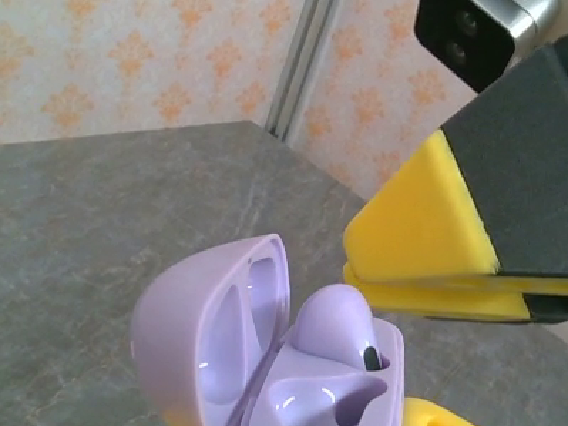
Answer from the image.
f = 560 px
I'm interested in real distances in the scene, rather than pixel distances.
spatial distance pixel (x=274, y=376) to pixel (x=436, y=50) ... 16.8 centimetres
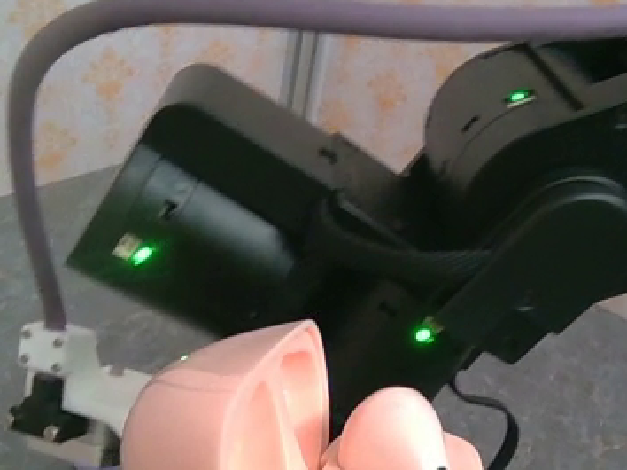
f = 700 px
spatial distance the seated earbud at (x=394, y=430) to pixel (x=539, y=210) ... 10.0 centimetres
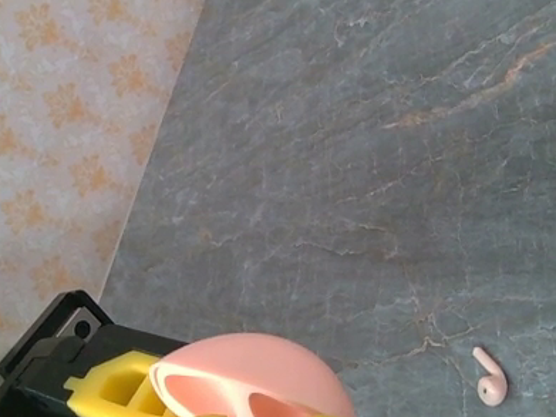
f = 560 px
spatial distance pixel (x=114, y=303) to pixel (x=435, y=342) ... 41.8 centimetres
